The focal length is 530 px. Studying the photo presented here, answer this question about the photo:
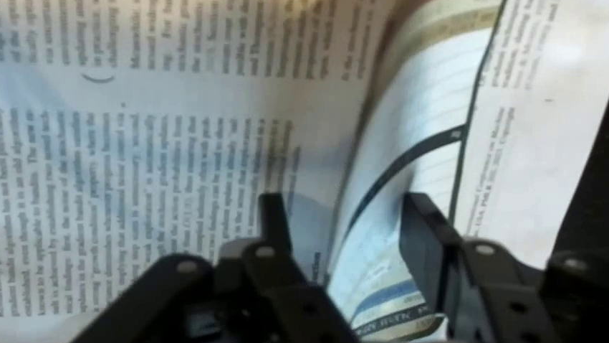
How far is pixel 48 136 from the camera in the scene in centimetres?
14.9

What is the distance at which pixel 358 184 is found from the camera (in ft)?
0.58

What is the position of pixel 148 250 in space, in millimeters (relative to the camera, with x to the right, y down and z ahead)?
(-52, 26, 171)

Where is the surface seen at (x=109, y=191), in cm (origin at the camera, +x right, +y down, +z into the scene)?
(-6.1, 0.6, 16.0)

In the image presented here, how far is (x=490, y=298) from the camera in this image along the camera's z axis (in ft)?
0.34

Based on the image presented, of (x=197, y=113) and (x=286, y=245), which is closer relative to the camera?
(x=286, y=245)

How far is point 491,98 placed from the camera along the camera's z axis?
0.18 meters

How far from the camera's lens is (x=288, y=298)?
0.10m

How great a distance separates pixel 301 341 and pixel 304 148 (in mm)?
90

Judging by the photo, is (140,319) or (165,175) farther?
(165,175)

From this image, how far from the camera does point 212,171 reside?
166mm

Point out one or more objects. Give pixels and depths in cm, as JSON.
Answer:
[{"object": "large printed sheet", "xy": [98, 168], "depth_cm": 15.6}]

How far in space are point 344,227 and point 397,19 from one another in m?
0.07

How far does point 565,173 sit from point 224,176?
0.405 ft

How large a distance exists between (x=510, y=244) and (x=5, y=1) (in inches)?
7.31

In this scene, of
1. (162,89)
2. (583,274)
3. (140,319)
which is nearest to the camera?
(140,319)

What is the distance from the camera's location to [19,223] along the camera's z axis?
0.513 ft

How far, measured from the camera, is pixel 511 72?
0.576 feet
